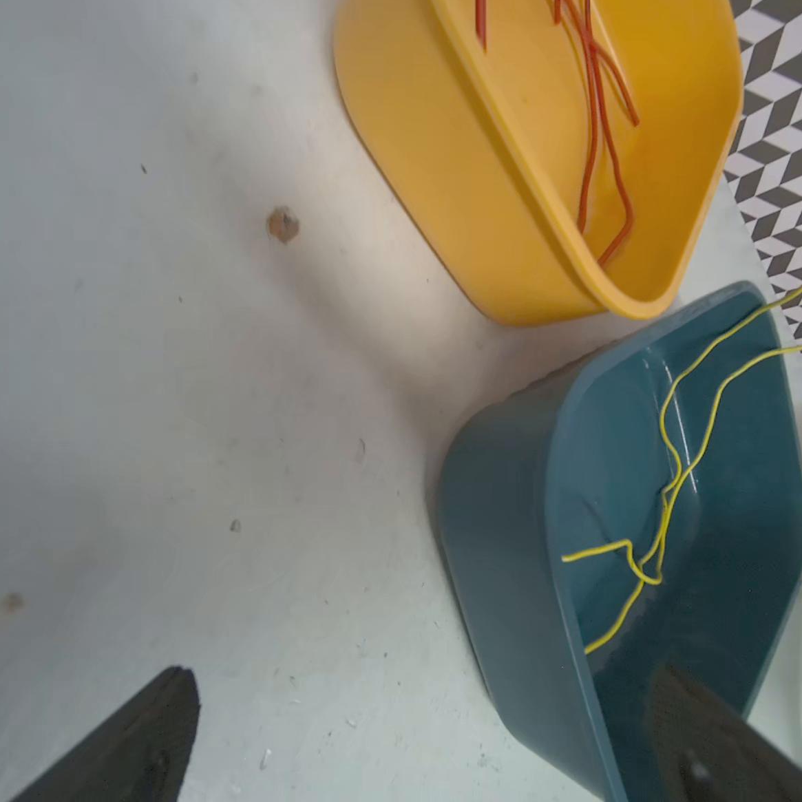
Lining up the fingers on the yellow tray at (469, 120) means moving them 22mm right and 104mm up.
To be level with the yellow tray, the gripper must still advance 114mm.
